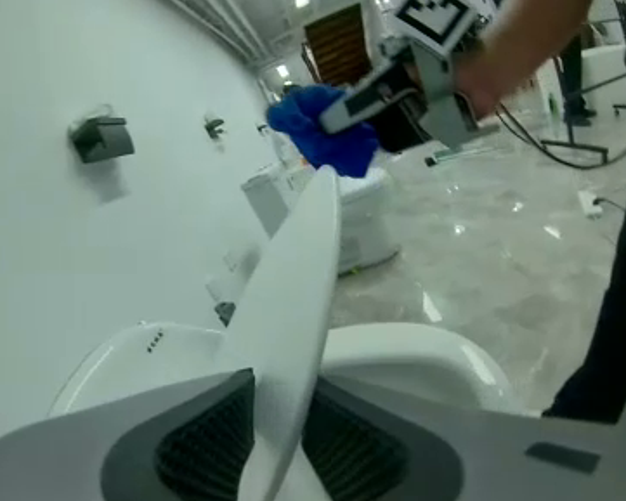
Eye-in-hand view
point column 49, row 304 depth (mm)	402
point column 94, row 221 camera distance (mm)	590
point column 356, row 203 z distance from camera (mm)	1210
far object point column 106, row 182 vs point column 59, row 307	point column 106, row 182
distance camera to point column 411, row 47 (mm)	196
